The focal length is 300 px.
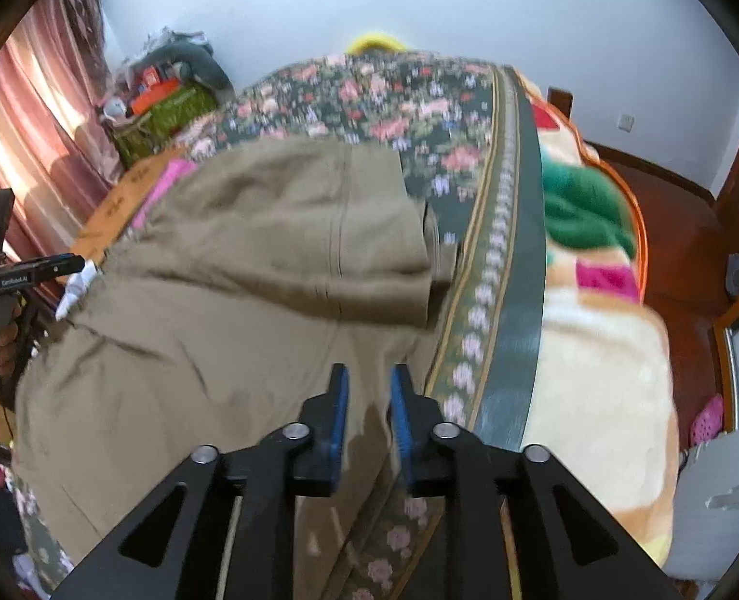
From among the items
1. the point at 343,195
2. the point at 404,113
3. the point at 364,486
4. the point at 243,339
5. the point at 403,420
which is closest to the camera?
the point at 403,420

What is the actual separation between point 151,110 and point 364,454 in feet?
5.666

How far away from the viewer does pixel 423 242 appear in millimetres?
181

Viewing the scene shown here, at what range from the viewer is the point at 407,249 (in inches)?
7.11

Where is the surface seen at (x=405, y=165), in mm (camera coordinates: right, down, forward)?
(44, -163, 334)

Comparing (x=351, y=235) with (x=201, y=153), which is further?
(x=201, y=153)

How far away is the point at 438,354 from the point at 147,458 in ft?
0.580

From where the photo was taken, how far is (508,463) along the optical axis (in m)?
0.064

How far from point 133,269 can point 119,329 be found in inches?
3.70

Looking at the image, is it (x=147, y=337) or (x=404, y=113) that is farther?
(x=404, y=113)

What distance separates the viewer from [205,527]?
4.2 cm

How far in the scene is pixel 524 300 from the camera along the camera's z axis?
0.534 ft

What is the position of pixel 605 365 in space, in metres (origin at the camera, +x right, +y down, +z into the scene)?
(0.130, 0.036, 0.123)

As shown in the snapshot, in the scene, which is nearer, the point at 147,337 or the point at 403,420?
the point at 403,420

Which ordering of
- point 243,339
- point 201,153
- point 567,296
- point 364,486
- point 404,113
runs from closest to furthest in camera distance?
1. point 364,486
2. point 567,296
3. point 243,339
4. point 404,113
5. point 201,153

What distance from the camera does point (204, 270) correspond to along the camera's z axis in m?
0.210

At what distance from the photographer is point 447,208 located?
0.823ft

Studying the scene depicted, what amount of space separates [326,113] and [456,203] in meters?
0.421

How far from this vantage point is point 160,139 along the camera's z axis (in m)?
1.123

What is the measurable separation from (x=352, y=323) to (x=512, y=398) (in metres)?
0.104

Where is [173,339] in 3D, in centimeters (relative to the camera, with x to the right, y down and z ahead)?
(-12.9, 2.6, 16.5)

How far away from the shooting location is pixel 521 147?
277 mm

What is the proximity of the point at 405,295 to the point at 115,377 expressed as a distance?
196mm
